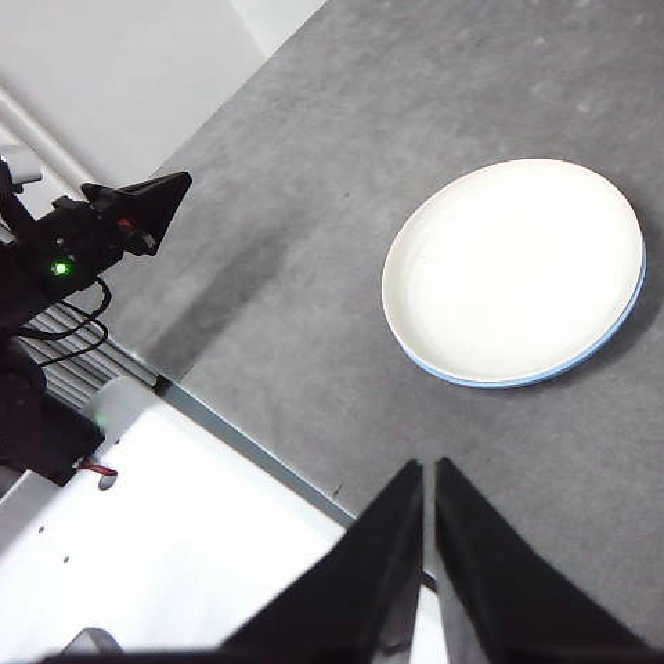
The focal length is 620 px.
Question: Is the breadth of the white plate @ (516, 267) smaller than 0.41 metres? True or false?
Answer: True

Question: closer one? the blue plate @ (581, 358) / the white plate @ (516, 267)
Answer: The blue plate, it seems.

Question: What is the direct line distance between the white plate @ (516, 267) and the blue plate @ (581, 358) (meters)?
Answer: My estimate is 0.112 metres.

